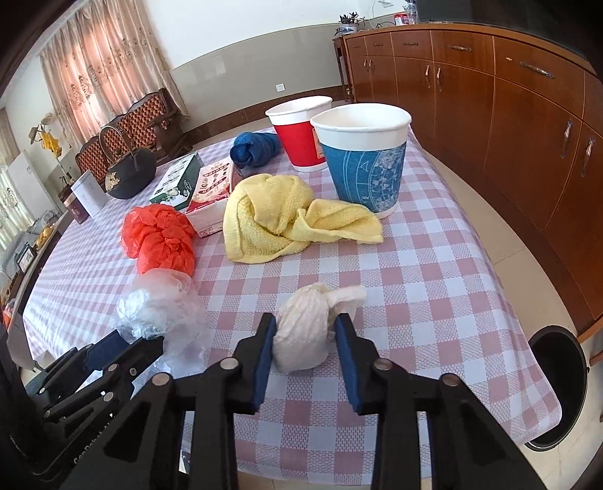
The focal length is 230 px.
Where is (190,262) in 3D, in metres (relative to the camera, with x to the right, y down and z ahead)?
(-0.099, 0.003, 0.185)

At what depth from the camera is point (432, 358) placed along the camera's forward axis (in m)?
0.11

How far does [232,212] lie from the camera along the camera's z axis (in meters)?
0.17

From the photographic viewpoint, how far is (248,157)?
0.26 metres

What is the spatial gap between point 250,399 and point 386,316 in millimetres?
95

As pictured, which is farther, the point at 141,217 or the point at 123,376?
the point at 141,217

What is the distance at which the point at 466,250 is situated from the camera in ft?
0.47

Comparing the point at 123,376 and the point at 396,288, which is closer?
the point at 123,376

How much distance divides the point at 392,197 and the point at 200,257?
0.18 meters

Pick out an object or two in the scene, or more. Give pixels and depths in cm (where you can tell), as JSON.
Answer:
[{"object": "blue cup", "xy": [366, 158], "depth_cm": 13.7}, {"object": "clear bag", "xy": [158, 305]}, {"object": "crumpled white paper wad", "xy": [305, 332], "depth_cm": 10.3}, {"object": "red cup", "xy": [301, 132], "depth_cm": 21.5}, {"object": "yellow cloth", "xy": [279, 218], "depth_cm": 16.0}, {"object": "black bin", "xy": [558, 384]}]

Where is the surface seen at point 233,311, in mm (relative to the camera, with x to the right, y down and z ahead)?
(-51, 37, 159)

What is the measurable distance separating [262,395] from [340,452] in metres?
0.06

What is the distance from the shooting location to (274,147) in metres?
0.29

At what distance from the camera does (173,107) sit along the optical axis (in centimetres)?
177.5

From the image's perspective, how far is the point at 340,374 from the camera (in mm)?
115

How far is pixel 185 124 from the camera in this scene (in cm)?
201.6

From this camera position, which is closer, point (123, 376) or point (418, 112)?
point (123, 376)

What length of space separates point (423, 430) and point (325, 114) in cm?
22.0
